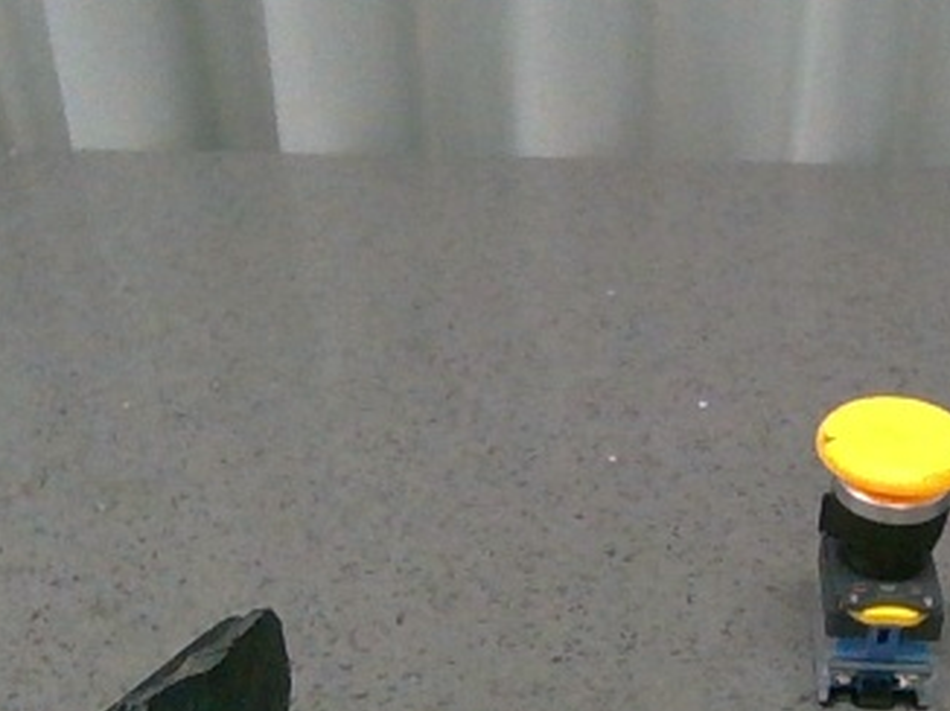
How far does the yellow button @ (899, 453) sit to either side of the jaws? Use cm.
About 5.1 cm to the right, I think.

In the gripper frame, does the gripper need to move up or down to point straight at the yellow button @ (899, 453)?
Move the gripper down.

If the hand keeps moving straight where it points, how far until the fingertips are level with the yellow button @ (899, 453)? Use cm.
Roughly 15.1 cm.

